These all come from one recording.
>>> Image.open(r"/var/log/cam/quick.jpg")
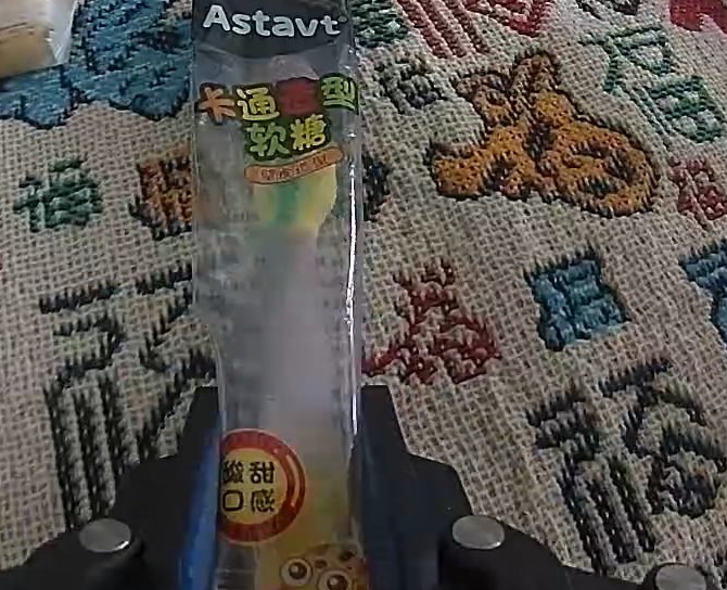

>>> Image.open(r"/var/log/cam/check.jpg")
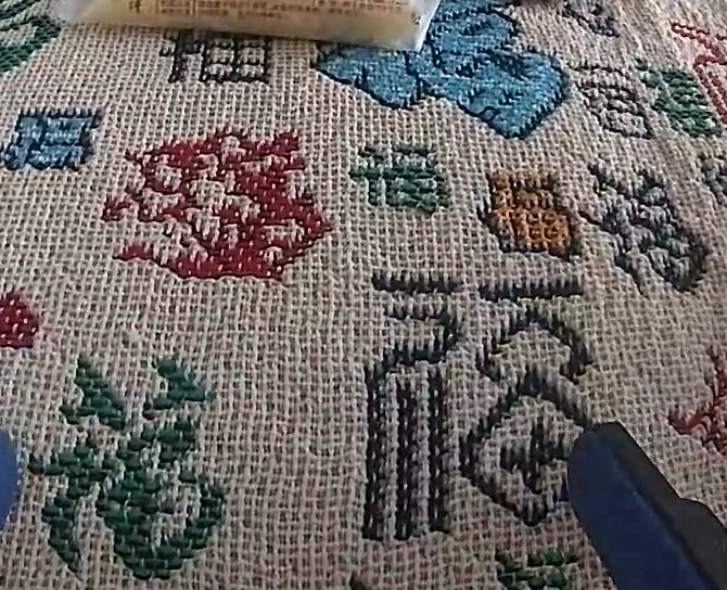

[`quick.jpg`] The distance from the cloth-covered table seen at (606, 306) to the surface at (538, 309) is 0.017 m.
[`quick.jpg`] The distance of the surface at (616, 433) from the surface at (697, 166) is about 0.081 m.
